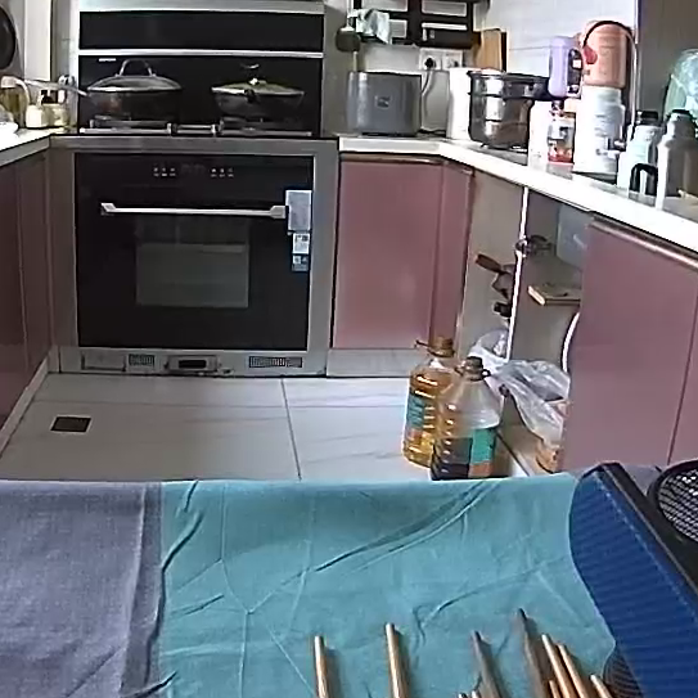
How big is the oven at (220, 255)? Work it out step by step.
Physical span: about 82.4 cm
Edges: (75, 252), (333, 258)
Span in pixels = sqrt((333 - 75)^2 + (258 - 252)^2) = 258 px
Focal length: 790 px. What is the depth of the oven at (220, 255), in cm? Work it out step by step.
Depth = focal length * physical span / span in pixels = 790 * 82.4 / 258 = 252.3 cm
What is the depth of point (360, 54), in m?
2.894
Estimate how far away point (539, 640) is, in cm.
31.5
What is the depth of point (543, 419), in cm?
163.9
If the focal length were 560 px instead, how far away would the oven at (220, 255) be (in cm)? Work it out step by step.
Depth = focal length * physical span / span in pixels = 560 * 82.4 / 258 = 178.9 cm
